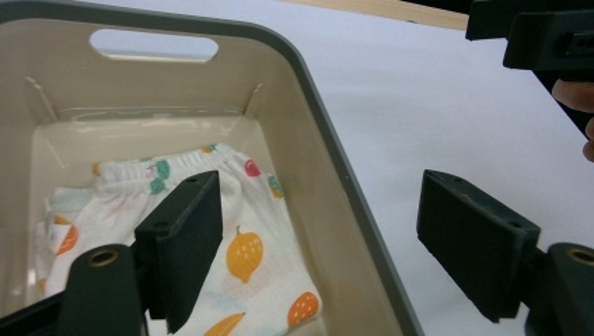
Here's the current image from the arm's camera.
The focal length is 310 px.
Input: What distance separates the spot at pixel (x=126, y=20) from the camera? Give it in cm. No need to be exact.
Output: 19 cm
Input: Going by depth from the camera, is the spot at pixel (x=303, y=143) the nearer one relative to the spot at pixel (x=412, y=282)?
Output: Yes
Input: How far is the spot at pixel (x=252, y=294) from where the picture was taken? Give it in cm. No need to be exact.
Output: 21 cm
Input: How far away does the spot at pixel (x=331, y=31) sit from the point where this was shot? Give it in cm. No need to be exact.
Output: 43 cm
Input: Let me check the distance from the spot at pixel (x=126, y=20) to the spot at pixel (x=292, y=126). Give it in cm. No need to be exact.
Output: 13 cm
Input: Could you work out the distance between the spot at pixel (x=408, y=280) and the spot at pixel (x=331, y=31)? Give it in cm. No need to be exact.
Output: 34 cm
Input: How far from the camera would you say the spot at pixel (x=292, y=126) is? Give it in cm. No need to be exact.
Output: 24 cm
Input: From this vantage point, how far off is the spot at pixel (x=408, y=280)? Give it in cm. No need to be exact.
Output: 28 cm
